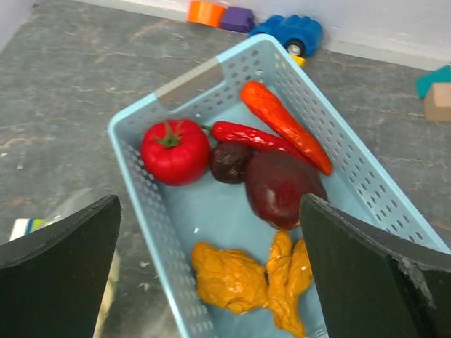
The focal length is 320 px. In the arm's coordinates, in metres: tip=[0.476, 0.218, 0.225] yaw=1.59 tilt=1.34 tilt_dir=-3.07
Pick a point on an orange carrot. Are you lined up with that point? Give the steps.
Orange carrot: pixel (260, 99)
Spot straight below the gripper: (258, 262)
Offset right in the image ~ 0.018 m
Offset up in the image ~ 0.178 m
Image right, in the arm's axes = (cos(yaw), sin(yaw)) = (cos(1.59), sin(1.59)) = (-0.019, 1.000)
Image up, in the arm's axes = (-sin(yaw), cos(yaw)) = (-1.000, -0.019)
Move = offset right * image right + offset up * image up = 0.018 * (-0.019, 1.000) + 0.178 * (-1.000, -0.019) = (-0.178, 0.015) m
Target = tip + move = (0.476, 0.218) + (-0.178, 0.015) = (0.298, 0.233) m
Distance to move = sqrt((-0.178)**2 + 0.015**2) = 0.179 m
Lined up (within 0.02 m)? 0.179 >= 0.02, so no
